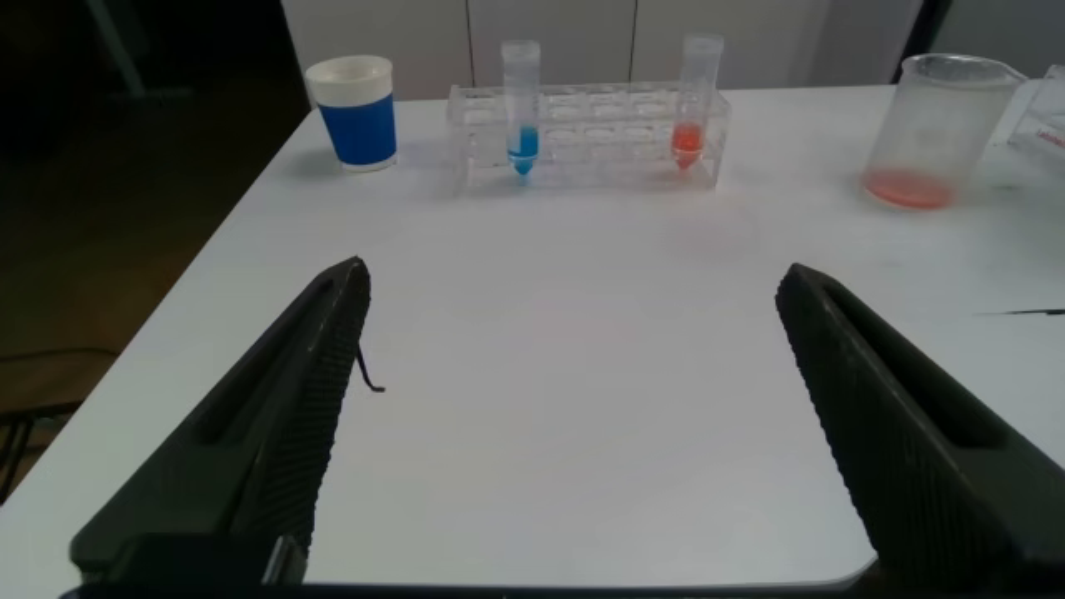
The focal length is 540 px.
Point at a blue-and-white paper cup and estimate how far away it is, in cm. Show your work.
Location: (363, 108)
Edge pixels: (347, 57), (353, 170)
Apparent span = √((353 - 347)² + (170 - 57)²) = 113 px
Real span ≈ 10.7 cm
Distance from the camera = focal length × real span / apparent span = 540 × 10.7 / 113 = 51.1 cm
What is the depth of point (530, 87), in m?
0.445
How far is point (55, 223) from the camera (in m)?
1.920
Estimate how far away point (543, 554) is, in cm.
24.3
